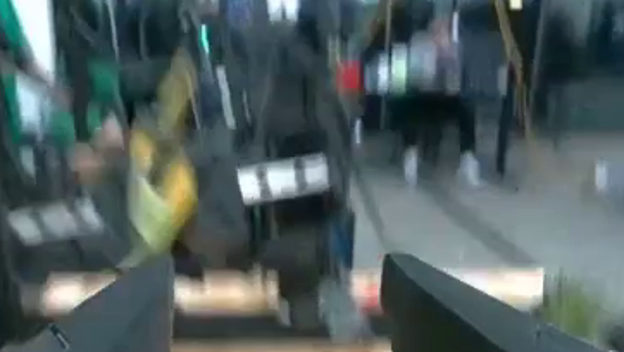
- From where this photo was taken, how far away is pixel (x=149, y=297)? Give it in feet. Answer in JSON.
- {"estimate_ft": 0.3}
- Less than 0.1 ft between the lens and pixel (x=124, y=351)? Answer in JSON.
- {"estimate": false}
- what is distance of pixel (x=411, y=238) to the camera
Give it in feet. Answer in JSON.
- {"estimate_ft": 10.9}
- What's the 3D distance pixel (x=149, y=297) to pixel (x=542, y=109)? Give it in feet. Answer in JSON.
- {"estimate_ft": 16.1}
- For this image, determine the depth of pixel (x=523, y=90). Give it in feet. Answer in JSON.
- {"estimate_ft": 15.1}
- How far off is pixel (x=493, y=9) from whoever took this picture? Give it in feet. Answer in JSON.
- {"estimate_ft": 14.4}
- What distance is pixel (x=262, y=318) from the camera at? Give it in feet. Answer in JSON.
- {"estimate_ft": 2.3}
